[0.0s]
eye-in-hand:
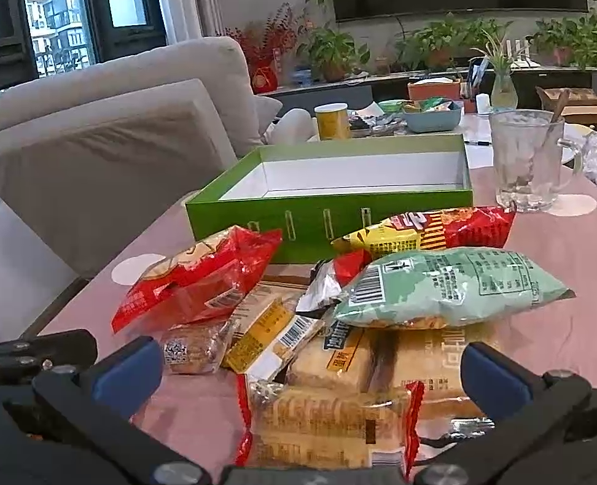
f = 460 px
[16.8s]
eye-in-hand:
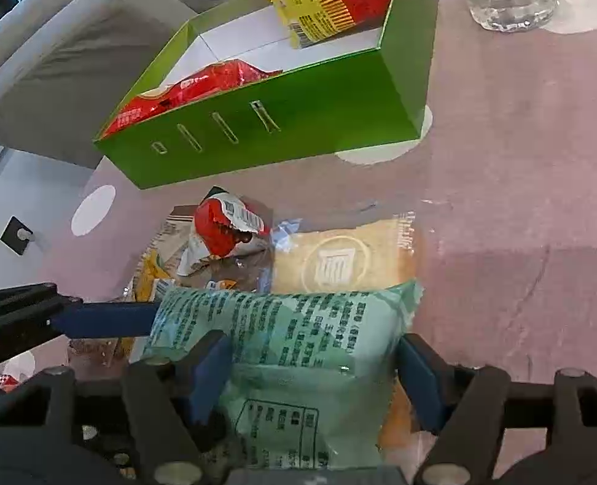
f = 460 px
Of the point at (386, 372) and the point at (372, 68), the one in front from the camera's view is the point at (386, 372).
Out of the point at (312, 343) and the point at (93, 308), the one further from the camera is the point at (93, 308).
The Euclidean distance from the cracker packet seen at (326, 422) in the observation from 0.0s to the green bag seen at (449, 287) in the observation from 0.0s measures 0.1 m.
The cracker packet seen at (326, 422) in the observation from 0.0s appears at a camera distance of 0.2 m.
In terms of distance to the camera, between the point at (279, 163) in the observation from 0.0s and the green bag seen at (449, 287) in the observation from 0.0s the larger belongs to the point at (279, 163) in the observation from 0.0s.
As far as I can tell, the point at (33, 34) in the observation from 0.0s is 1.4 m from the camera.
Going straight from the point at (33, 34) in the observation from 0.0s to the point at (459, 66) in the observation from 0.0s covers 2.2 m.
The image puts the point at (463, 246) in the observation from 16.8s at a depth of 0.2 m.
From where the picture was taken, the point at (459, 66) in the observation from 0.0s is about 2.4 m away.
